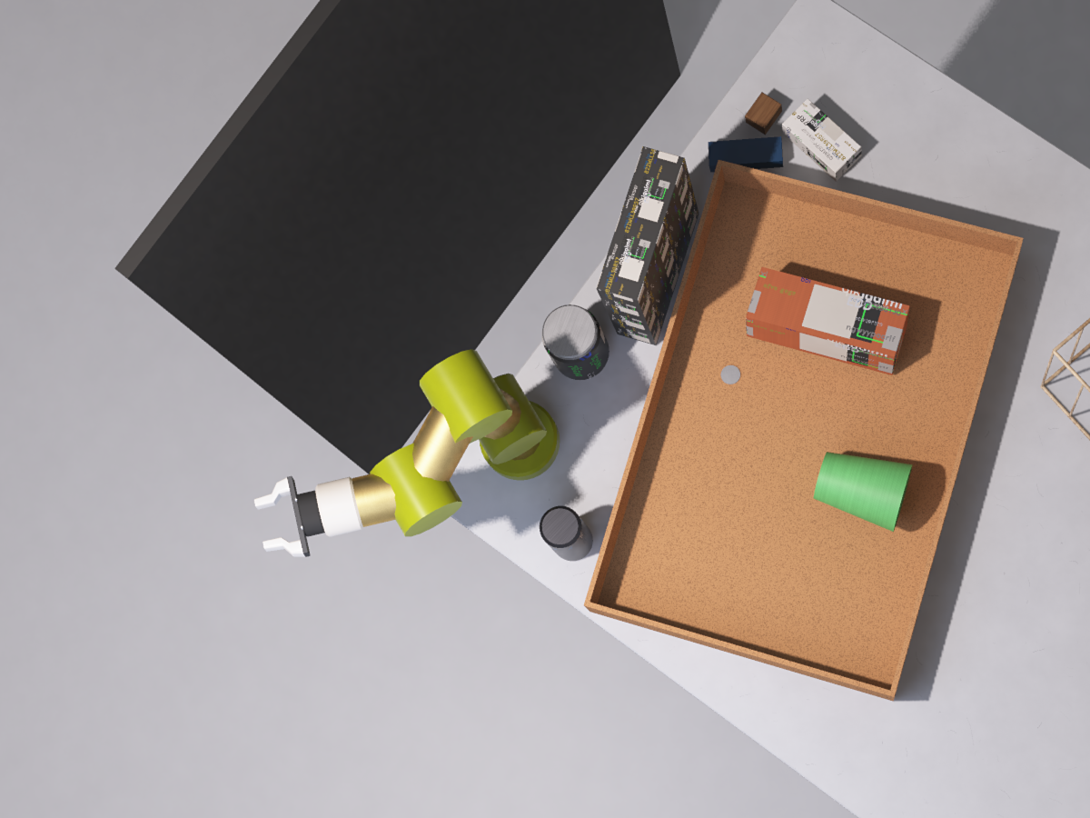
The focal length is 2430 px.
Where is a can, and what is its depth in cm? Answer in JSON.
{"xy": [566, 533], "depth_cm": 300.9}
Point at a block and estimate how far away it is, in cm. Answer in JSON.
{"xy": [747, 153], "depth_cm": 318.0}
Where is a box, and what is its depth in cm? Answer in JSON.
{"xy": [821, 140], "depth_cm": 315.6}
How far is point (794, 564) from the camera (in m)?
3.096
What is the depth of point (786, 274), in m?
3.097
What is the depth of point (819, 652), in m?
3.071
